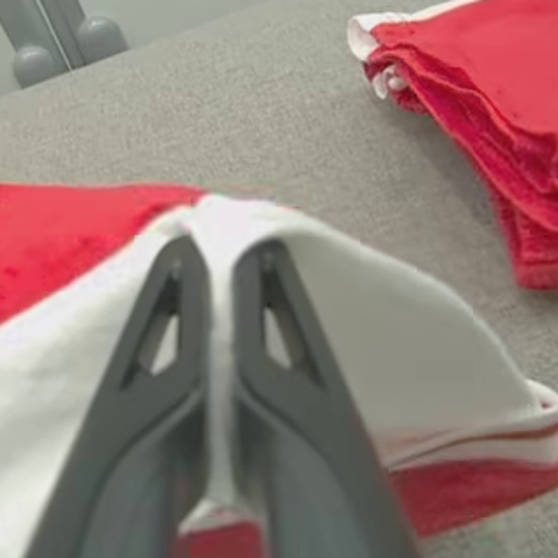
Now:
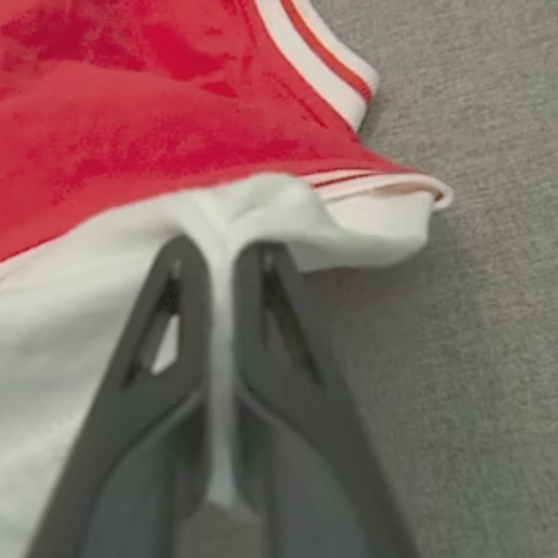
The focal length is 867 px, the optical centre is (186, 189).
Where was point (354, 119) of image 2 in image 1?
out of view
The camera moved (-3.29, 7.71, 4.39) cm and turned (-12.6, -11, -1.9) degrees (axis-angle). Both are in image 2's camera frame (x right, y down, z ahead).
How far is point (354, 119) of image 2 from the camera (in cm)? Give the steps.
Same point in image 1: out of view, so can't triangulate
Depth ≈ 21.8 cm
